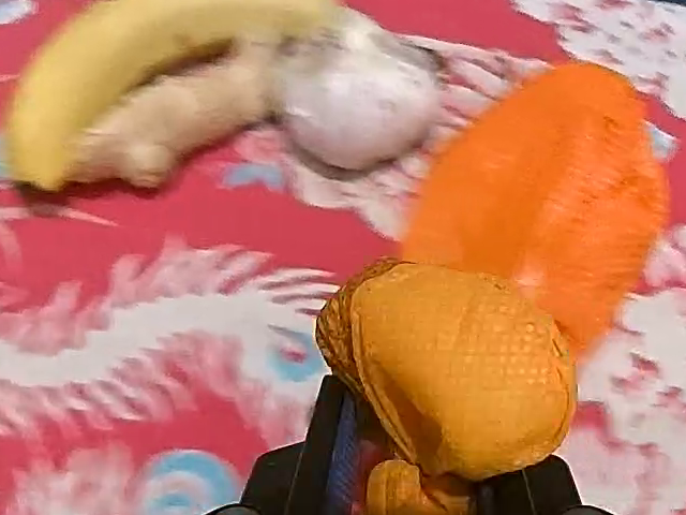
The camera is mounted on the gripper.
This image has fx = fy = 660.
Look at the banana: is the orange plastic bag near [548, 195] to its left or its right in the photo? right
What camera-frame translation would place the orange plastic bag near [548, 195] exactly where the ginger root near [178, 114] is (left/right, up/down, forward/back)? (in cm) left 11.2 cm / up 2.8 cm / forward 2.3 cm
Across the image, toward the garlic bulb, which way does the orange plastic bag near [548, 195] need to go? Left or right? left
